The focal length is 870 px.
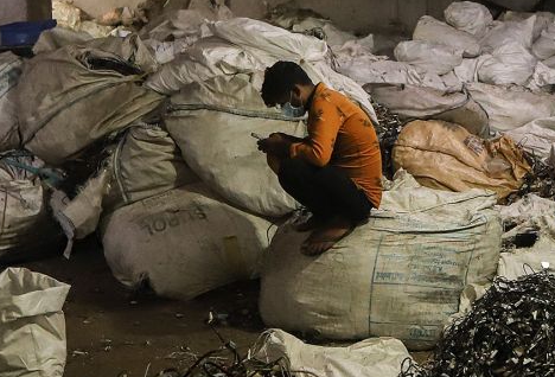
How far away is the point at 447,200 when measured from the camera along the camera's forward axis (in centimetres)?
365

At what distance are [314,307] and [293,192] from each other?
49 centimetres

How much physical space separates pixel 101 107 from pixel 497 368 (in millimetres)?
2771

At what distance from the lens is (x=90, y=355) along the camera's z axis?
11.3 ft

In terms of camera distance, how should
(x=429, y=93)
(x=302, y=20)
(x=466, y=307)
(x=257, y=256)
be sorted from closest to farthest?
(x=466, y=307) → (x=257, y=256) → (x=429, y=93) → (x=302, y=20)

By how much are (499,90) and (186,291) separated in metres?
3.05

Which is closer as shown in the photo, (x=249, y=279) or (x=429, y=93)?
(x=249, y=279)

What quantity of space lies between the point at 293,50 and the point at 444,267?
1.91 metres

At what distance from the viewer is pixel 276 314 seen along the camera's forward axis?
345 centimetres

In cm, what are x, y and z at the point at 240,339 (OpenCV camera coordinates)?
(-14, 60, 351)

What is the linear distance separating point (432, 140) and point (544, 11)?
3.55 m

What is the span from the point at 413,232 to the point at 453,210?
11.6 inches

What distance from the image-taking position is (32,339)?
292 centimetres

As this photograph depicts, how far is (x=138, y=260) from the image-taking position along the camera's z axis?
4.03 m

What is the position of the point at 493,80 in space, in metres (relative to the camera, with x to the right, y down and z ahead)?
(1.60, -0.80, 6.27)

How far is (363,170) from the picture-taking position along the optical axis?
3512mm

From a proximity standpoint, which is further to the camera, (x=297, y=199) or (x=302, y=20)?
(x=302, y=20)

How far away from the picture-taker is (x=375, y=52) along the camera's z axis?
27.2 feet

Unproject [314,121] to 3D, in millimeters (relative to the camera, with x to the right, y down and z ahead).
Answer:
(150, -265, 3412)

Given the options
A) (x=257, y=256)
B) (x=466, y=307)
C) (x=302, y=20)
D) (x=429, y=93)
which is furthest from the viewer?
(x=302, y=20)

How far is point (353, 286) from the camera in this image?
10.7ft

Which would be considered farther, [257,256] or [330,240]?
[257,256]

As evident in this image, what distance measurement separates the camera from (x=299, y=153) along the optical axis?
3450 millimetres
